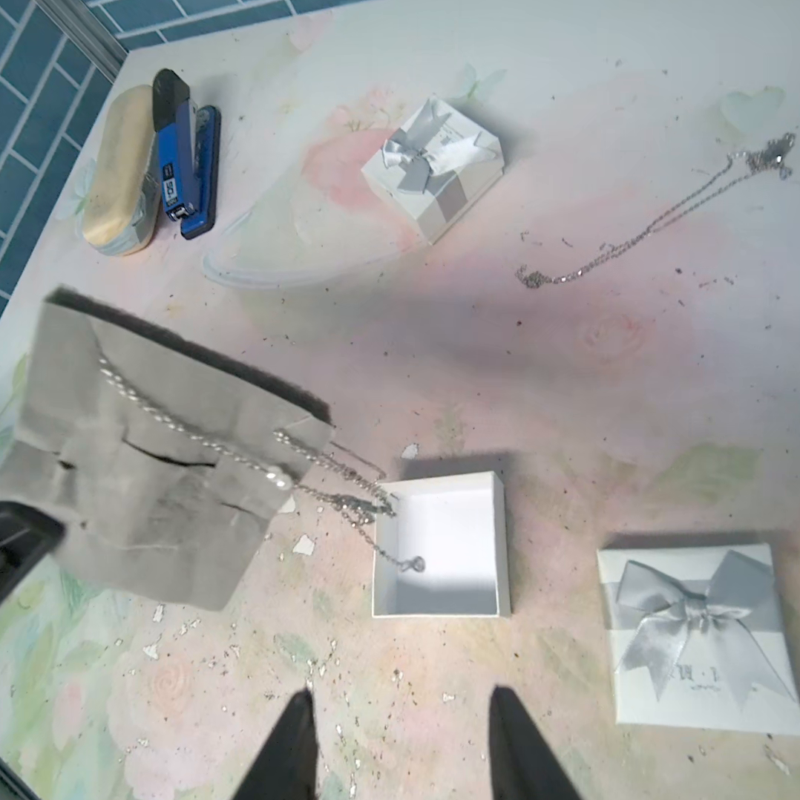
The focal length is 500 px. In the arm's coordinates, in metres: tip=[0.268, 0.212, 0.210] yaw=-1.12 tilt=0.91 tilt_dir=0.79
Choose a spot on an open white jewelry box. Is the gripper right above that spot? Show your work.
Open white jewelry box: at (442, 540)
Where the gripper would land: (542, 665)
Error right in the image ≈ -0.052 m
Error up in the image ≈ 0.064 m
Image right, in the arm's axes = (cos(yaw), sin(yaw)) = (cos(-1.12), sin(-1.12)) = (0.436, -0.900)
Image up, in the arm's axes = (-sin(yaw), cos(yaw)) = (0.900, 0.436)
Move = error right × image right + error up × image up = -0.052 × (0.436, -0.900) + 0.064 × (0.900, 0.436) = (0.035, 0.075) m
New position = tip + move = (0.268, 0.212) + (0.035, 0.075) = (0.303, 0.287) m
Length of the move = √(0.035² + 0.075²) = 0.083 m
Lined up (within 0.02 m)? 0.083 ≥ 0.02, so no
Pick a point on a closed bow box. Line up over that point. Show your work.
Closed bow box: at (435, 162)
Where the gripper would land: (542, 665)
Error right in the image ≈ -0.036 m
Error up in the image ≈ 0.305 m
Image right, in the arm's axes = (cos(yaw), sin(yaw)) = (cos(-1.12), sin(-1.12)) = (0.436, -0.900)
Image up, in the arm's axes = (-sin(yaw), cos(yaw)) = (0.900, 0.436)
Move = error right × image right + error up × image up = -0.036 × (0.436, -0.900) + 0.305 × (0.900, 0.436) = (0.259, 0.165) m
New position = tip + move = (0.268, 0.212) + (0.259, 0.165) = (0.527, 0.377) m
Length of the move = √(0.259² + 0.165²) = 0.307 m
Lined up before the move (within 0.02 m)? 0.307 ≥ 0.02, so no
